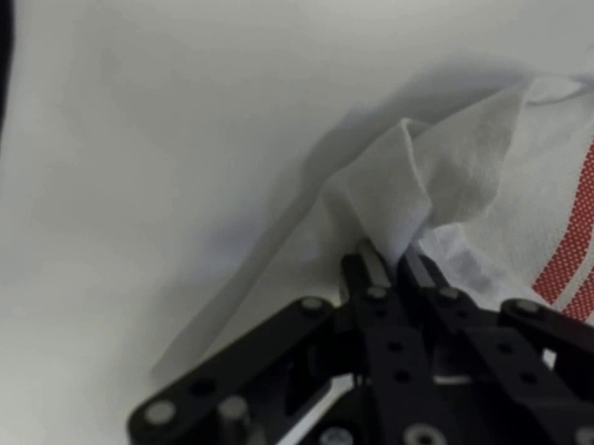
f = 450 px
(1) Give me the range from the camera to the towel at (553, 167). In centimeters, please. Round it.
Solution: Around 17 centimeters
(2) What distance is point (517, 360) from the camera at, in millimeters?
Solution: Around 95 millimeters
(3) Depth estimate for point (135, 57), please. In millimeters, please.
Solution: Around 162 millimeters
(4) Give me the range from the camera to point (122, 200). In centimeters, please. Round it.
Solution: Around 18 centimeters
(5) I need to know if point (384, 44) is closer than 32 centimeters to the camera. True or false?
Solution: True
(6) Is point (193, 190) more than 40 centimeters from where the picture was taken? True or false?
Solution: False
